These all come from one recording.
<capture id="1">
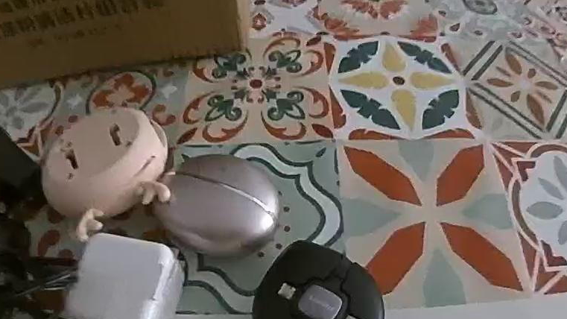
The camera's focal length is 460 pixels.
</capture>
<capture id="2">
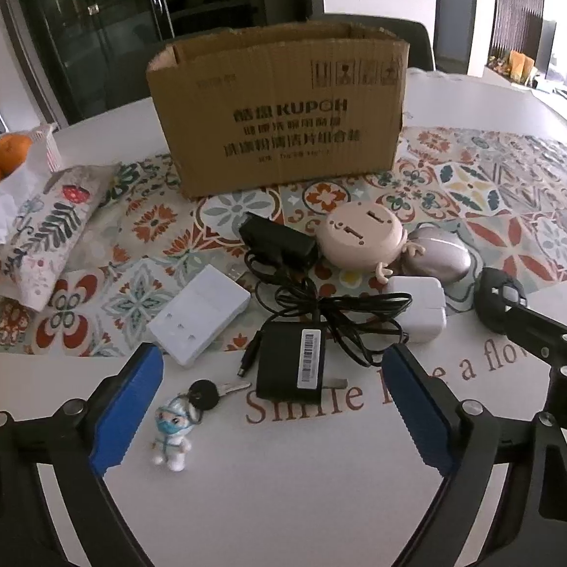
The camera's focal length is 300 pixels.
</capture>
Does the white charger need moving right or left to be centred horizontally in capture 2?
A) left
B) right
A
